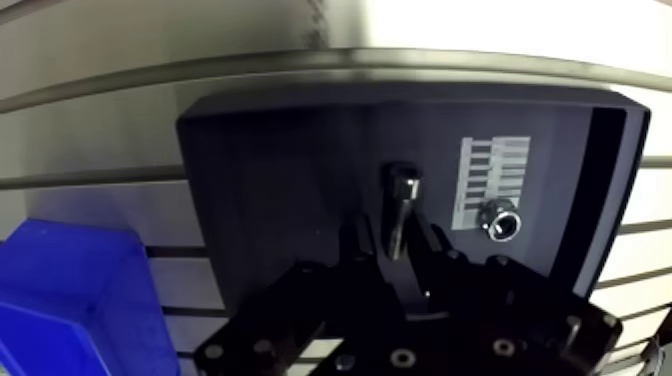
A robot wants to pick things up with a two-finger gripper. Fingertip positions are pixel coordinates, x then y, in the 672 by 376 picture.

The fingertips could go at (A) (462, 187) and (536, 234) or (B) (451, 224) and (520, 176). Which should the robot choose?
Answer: A

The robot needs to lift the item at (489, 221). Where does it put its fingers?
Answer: [[464, 239], [530, 193]]

